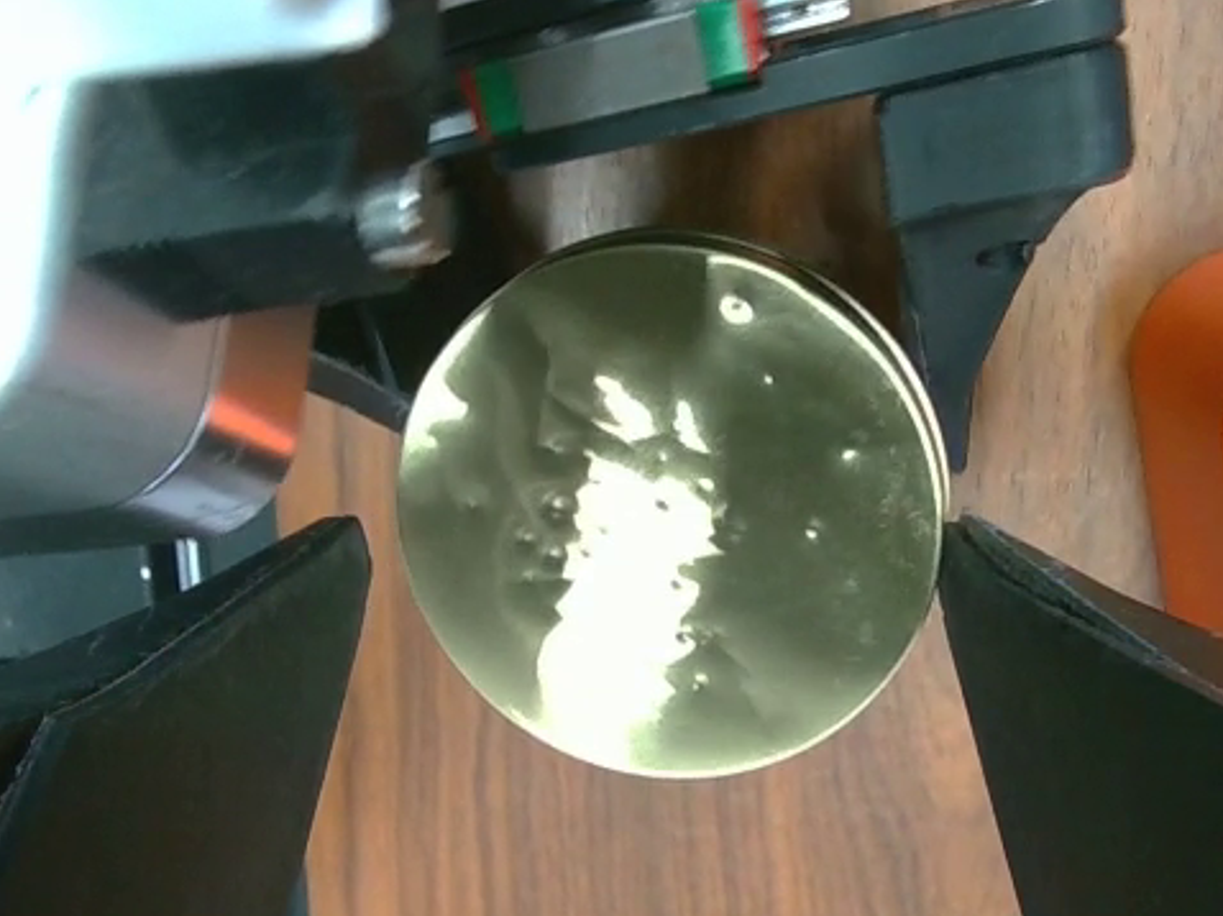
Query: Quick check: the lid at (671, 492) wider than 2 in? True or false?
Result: true
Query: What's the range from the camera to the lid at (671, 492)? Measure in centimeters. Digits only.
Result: 14.7
